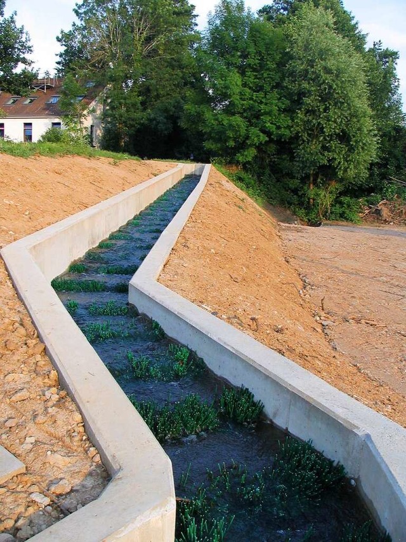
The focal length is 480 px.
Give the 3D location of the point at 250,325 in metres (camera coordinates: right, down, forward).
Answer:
(0.53, 0.61, 5.38)

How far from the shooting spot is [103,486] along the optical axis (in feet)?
7.70

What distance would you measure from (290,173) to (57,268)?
82.1ft

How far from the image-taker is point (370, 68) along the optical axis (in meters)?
30.5

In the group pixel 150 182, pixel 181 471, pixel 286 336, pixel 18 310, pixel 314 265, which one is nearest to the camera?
pixel 181 471

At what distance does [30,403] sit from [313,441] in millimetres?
1839

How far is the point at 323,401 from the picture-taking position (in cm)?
311

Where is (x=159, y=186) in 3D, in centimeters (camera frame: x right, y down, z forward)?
(-143, -277, 1590)

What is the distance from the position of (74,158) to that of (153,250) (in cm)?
920

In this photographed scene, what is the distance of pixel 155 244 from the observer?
7504 mm

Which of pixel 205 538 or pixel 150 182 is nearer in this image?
pixel 205 538

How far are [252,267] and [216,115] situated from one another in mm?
21509

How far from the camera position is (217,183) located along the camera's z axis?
1903cm

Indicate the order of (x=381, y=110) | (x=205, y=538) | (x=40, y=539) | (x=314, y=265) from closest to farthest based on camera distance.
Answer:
(x=40, y=539)
(x=205, y=538)
(x=314, y=265)
(x=381, y=110)

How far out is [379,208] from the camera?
2794 cm

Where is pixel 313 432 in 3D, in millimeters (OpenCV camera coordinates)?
(724, 1053, 3162)

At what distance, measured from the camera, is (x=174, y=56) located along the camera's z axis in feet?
127

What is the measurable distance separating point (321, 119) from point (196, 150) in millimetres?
11137

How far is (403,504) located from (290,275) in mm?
7703

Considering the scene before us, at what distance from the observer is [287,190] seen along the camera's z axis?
29906mm

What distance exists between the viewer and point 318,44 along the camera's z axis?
25.7 meters

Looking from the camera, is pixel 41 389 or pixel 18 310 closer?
pixel 41 389

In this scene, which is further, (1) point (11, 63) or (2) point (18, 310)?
(1) point (11, 63)
